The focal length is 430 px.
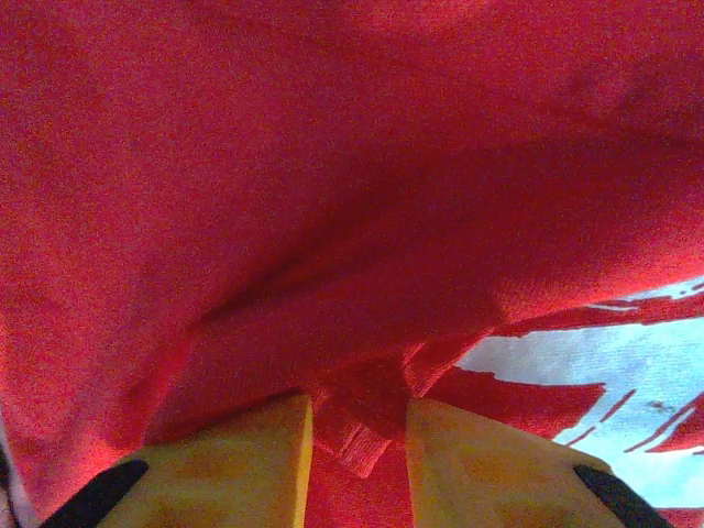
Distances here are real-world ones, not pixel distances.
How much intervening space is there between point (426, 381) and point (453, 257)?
28 mm

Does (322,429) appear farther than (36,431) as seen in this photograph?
No

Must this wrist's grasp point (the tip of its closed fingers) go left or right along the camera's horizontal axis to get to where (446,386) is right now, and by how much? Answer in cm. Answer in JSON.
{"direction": "right", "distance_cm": 1.9}

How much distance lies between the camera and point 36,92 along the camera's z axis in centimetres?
9.5

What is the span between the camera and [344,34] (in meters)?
0.07

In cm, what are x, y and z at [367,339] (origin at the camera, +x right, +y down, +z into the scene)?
(0.3, 1.4, 8.1)

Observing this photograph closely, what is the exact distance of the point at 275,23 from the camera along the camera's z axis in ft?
0.25

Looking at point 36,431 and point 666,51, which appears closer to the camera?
point 666,51

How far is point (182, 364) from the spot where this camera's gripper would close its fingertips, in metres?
0.04

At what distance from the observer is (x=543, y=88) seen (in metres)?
0.07

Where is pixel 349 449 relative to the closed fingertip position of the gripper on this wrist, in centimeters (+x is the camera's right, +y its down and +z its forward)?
(-0.2, 0.6, 0.0)

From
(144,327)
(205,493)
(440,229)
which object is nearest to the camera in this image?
(205,493)

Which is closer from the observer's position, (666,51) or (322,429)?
(666,51)

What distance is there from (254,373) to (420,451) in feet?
0.12

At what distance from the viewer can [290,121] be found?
0.263 feet

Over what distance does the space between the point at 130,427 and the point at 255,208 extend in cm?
6.6

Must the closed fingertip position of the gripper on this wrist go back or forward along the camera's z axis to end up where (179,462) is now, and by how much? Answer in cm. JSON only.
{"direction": "back", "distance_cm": 2.9}

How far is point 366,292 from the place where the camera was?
0.269ft

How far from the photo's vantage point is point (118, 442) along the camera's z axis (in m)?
0.11

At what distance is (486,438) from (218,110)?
0.253 feet

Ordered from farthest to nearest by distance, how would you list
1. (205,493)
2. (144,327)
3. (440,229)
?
(144,327)
(440,229)
(205,493)

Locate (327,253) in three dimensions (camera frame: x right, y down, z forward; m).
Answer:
(-0.005, -0.002, 0.086)

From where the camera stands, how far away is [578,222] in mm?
69

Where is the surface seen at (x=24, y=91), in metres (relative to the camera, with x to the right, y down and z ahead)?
(-0.074, -0.039, 0.095)

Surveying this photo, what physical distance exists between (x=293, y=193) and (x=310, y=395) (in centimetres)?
4.2

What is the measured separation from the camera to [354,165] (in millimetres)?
80
